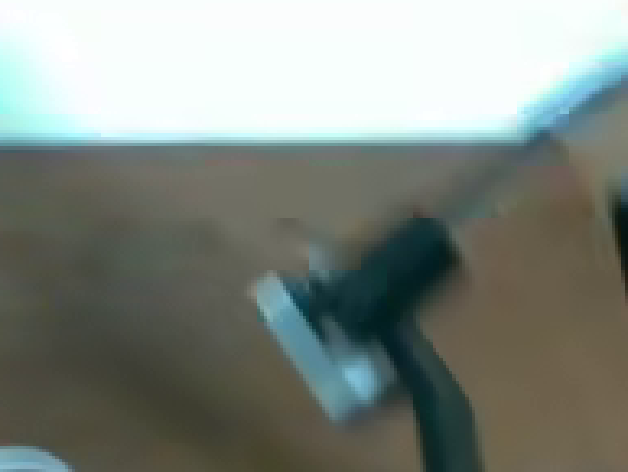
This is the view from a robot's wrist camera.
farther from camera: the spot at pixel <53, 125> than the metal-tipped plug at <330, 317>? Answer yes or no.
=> yes
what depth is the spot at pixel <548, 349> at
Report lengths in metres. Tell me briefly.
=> Somewhere near 0.853 meters.
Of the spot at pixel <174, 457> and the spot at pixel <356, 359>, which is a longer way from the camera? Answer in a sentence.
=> The spot at pixel <174, 457> is more distant.
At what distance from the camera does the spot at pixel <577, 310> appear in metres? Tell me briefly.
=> Maybe 0.911 meters.
